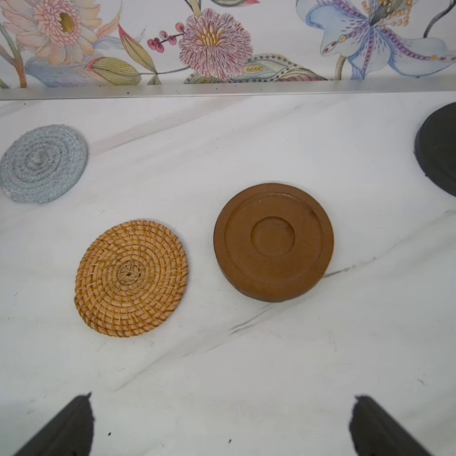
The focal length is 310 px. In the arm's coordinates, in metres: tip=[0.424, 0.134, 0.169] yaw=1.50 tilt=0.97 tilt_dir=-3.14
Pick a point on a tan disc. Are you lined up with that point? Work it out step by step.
Tan disc: at (131, 277)
Spot straight below the gripper: (244, 424)
Error right in the picture ≈ -0.102 m
Error up in the picture ≈ 0.112 m
Picture right, in the arm's axes = (cos(yaw), sin(yaw)) = (cos(1.50), sin(1.50)) = (0.071, 0.997)
Picture up, in the arm's axes = (-sin(yaw), cos(yaw)) = (-0.997, 0.071)
Move = error right · picture right + error up · picture up = -0.102 · (0.071, 0.997) + 0.112 · (-0.997, 0.071) = (-0.119, -0.094) m
Goal = tip + move = (0.424, 0.134) + (-0.119, -0.094) = (0.305, 0.040) m
Length of the move = √((-0.119)² + (-0.094)²) = 0.152 m
Lined up (within 0.02 m)? 0.152 ≥ 0.02, so no
